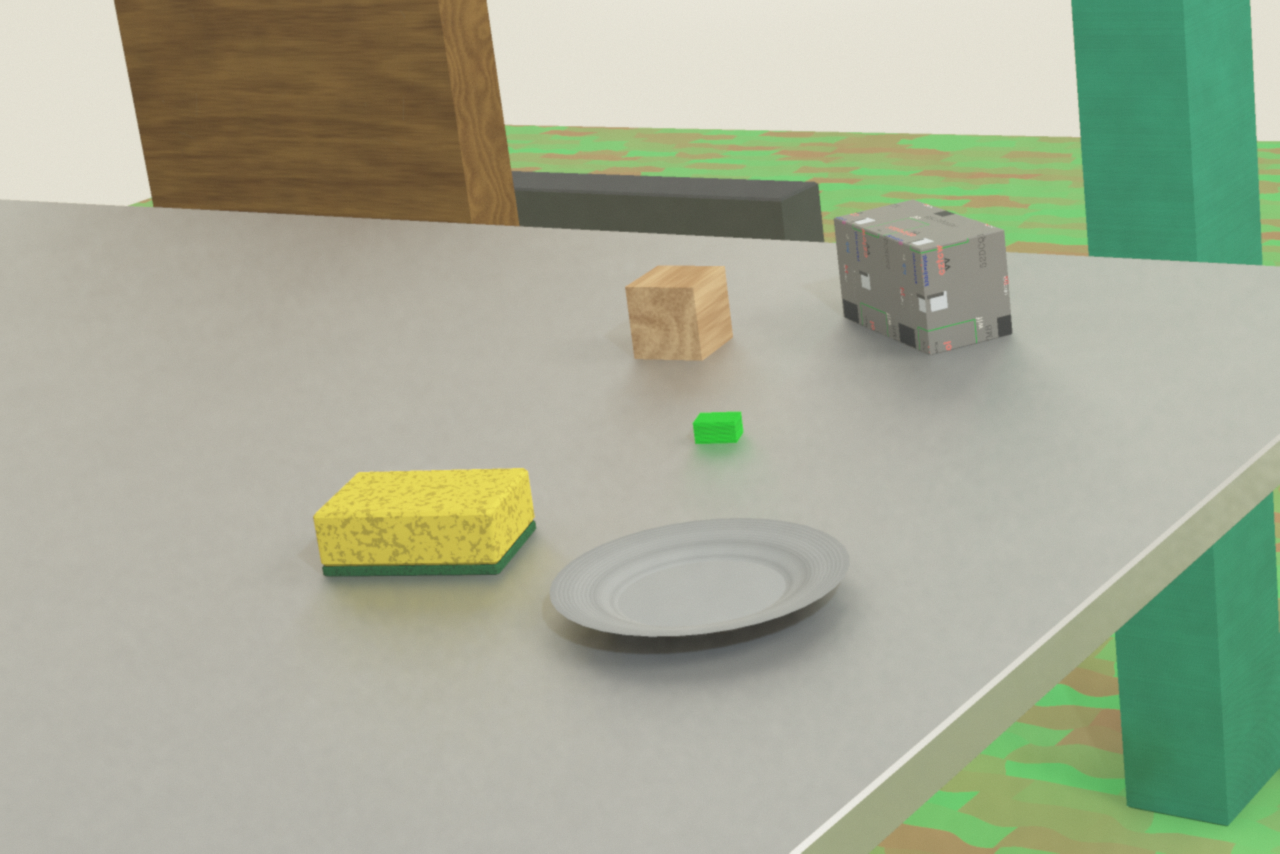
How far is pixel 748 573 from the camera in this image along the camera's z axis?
129.0 centimetres

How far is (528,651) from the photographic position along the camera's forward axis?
1239 millimetres

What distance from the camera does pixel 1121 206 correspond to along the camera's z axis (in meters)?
2.689

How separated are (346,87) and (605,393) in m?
1.151

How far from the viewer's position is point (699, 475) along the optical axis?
1456 millimetres

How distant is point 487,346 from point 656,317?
155 mm

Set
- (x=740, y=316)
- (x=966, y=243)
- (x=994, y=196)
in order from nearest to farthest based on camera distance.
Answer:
(x=966, y=243) → (x=740, y=316) → (x=994, y=196)

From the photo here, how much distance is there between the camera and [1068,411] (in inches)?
58.36

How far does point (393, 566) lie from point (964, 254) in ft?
1.548

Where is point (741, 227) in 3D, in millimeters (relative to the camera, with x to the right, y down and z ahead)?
(156, -306, 3764)

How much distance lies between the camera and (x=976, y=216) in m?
5.717

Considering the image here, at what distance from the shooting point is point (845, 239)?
169.8cm

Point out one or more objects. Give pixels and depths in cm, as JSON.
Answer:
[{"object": "cube", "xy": [679, 312], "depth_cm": 167.0}, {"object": "block", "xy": [718, 427], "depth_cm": 150.3}]

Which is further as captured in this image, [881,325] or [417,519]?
[881,325]

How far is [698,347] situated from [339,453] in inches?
10.27

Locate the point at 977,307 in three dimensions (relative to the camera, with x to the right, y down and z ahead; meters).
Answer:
(0.224, -0.079, 1.627)

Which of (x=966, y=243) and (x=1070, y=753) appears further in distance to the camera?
(x=1070, y=753)

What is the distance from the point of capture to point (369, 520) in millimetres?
1354
